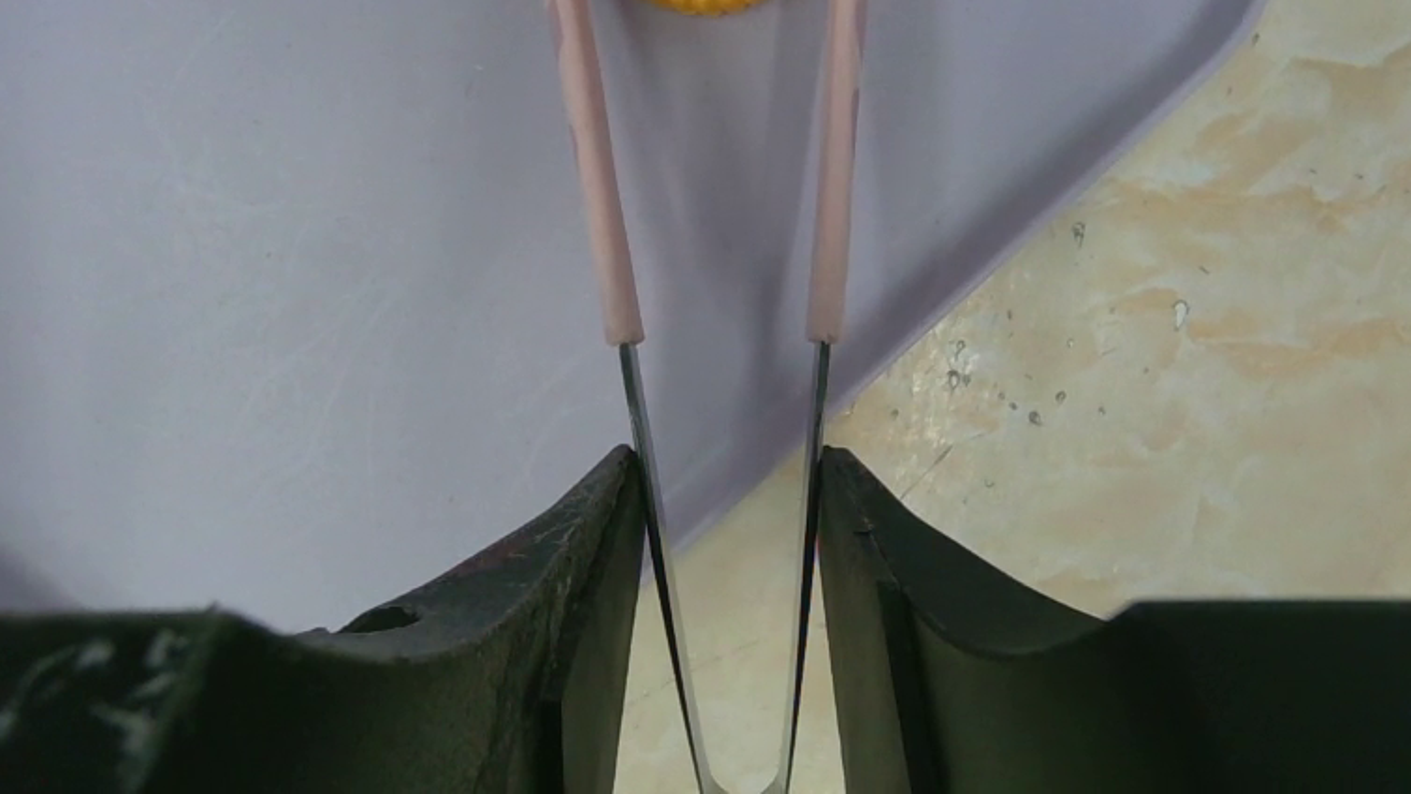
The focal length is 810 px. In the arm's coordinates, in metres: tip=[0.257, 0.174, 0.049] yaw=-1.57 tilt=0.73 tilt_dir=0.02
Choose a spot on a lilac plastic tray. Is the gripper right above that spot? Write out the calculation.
Lilac plastic tray: pixel (290, 371)
Where the gripper would land: (740, 419)
Gap right in the image: about -0.101 m
Gap up in the image: about 0.010 m
Image right, in the arm's axes = (cos(yaw), sin(yaw)) = (cos(-1.57), sin(-1.57)) = (0.001, -1.000)
Image up, in the arm's axes = (-sin(yaw), cos(yaw)) = (1.000, 0.001)
Move = gap right * image right + gap up * image up = -0.101 * (0.001, -1.000) + 0.010 * (1.000, 0.001) = (0.010, 0.101) m
New position = tip + move = (0.257, 0.174) + (0.010, 0.101) = (0.267, 0.275) m
Length of the move = sqrt(0.010^2 + 0.101^2) = 0.101 m
Lined up (within 0.02 m)? 0.101 >= 0.02, so no
